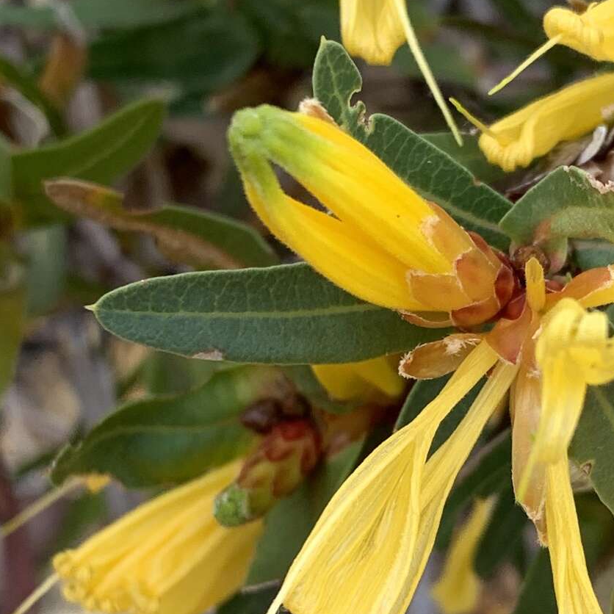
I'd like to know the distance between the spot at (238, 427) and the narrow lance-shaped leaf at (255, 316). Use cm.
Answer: 4.8
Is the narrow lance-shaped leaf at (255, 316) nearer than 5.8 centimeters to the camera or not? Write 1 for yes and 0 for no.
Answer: 0
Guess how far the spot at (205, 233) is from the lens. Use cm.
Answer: 19.0
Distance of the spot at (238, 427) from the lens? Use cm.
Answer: 19.0
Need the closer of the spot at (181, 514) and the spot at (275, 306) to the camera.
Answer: spot at (275, 306)
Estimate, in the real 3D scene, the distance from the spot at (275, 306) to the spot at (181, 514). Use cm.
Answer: 5.4
